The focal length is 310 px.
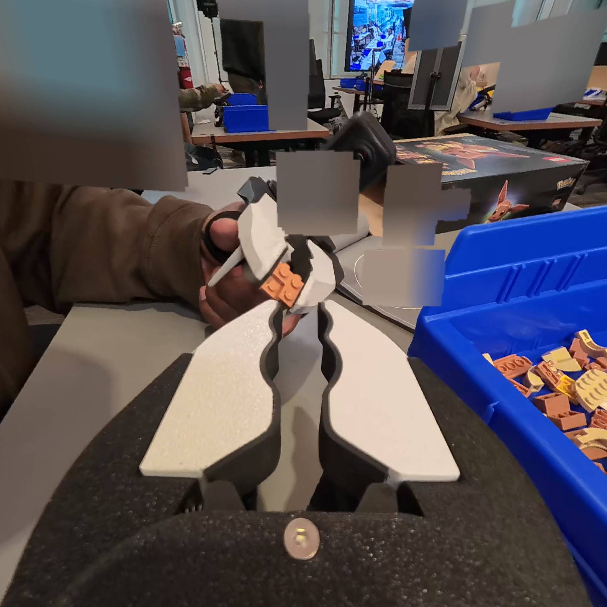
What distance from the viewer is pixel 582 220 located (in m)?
0.179

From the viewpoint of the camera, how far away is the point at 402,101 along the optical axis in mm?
2266

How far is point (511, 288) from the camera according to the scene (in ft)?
0.622

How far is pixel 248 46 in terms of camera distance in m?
2.162

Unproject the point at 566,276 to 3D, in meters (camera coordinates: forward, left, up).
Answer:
(0.197, -0.166, 0.016)

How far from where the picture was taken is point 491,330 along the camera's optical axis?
8.01 inches

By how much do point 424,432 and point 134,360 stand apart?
261 mm

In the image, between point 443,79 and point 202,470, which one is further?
point 443,79

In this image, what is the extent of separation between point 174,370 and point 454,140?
696 millimetres

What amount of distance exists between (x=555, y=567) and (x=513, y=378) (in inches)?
7.44

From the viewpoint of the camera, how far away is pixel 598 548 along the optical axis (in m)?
0.102

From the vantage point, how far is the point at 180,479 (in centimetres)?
5.9

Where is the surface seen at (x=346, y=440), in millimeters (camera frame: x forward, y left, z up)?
(68, -10, -31)

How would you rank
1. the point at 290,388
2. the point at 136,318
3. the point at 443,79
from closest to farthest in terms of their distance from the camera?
the point at 290,388
the point at 136,318
the point at 443,79

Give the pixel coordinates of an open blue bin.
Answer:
[530, 274]

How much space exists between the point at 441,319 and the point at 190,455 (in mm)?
161

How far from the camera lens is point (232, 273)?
237 millimetres

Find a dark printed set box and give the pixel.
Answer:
(491, 171)

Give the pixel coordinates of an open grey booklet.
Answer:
(348, 270)

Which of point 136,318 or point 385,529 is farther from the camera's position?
point 136,318
